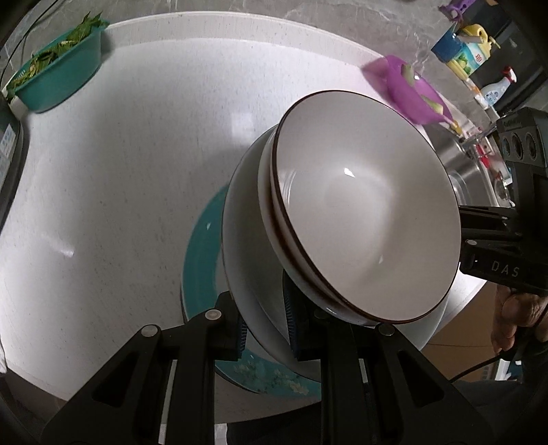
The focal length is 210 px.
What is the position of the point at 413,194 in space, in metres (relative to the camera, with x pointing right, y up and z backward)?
(0.099, 0.020, -0.123)

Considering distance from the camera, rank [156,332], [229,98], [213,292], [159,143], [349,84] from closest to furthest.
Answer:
[156,332], [213,292], [159,143], [229,98], [349,84]

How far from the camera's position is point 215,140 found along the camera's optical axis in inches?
8.46

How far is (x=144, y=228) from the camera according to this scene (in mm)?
170

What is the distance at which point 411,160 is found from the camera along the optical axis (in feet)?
0.385

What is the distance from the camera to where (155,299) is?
6.14 inches

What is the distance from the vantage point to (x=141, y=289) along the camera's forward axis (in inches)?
6.07

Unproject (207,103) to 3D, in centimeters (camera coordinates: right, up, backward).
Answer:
(-7.8, 14.9, -22.7)

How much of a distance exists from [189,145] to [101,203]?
0.111 m

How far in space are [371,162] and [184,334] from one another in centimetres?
14.5

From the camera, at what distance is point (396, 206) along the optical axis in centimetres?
12.9

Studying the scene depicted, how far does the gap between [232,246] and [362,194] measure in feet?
0.296

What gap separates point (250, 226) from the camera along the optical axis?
3.98 inches

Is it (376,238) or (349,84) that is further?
(349,84)

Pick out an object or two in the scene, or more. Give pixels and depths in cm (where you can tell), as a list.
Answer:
- wide white plate (250,274): 9.4 cm
- white speckled counter (137,171): 18.1 cm
- teal flowered plate (199,260)
- purple bowl (414,96): 29.8 cm
- sink (473,178)

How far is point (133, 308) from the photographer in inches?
5.79

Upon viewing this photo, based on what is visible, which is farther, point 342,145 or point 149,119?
point 149,119

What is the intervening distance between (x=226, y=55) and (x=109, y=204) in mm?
297
